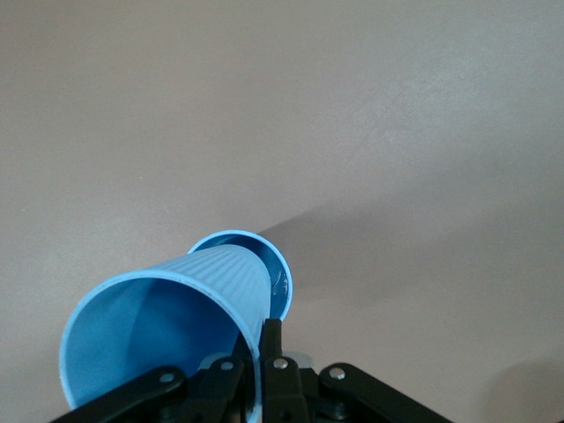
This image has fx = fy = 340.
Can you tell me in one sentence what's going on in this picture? A black robot gripper holds a ribbed light blue cup by its rim, with a second blue cup right behind it, above a plain greyish-beige surface.
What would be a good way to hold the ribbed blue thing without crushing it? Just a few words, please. Gently pinch its wall at the rim.
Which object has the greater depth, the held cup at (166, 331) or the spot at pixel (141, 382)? Of the held cup at (166, 331) and the spot at pixel (141, 382), the more distant from the viewpoint is the held cup at (166, 331).
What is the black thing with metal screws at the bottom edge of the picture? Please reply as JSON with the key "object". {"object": "robot gripper"}
